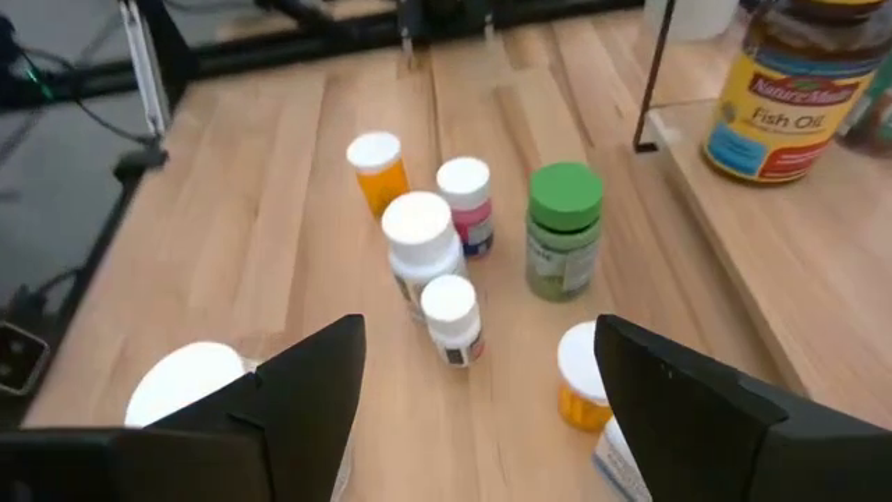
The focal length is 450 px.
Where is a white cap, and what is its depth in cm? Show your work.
Pixel: (463, 175)
Edge pixels: (438, 183), (488, 183)
Apparent size = 488 - 438 = 50 px
Real size ≈ 3.5 cm
Depth = focal length × real size / apparent size = 450 × 3.5 / 50 = 31.5 cm
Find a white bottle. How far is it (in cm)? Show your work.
Pixel: (450, 307)
Edge pixels: (428, 328), (479, 314)
Apparent size = √((479 - 428)² + (328 - 314)²) = 53 px
Real size ≈ 3.2 cm
Depth = focal length × real size / apparent size = 450 × 3.2 / 53 = 27.2 cm
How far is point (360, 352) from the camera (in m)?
0.10
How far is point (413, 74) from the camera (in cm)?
55.9
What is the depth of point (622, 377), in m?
0.09
